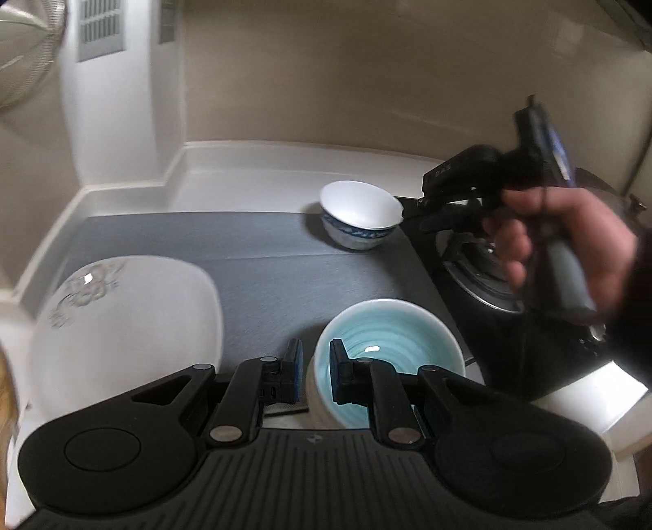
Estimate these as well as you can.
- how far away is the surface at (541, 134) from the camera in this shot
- Relative to the camera, the surface at (541, 134) sits at a depth of 6.8 inches.
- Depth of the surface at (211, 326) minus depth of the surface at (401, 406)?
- Behind the surface at (401, 406), at a greater camera distance, sits the surface at (211, 326), by 7.3 inches.
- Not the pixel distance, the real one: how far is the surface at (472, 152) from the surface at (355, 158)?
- Going straight from the surface at (472, 152) to the surface at (355, 158) covers 14.8 inches.
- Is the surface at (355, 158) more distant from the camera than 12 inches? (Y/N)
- Y
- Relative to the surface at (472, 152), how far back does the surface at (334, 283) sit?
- The range offset of the surface at (334, 283) beyond the surface at (472, 152) is 6.1 inches.
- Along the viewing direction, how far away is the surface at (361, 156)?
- Along the camera's viewing axis, the surface at (361, 156) is 22.4 inches out.
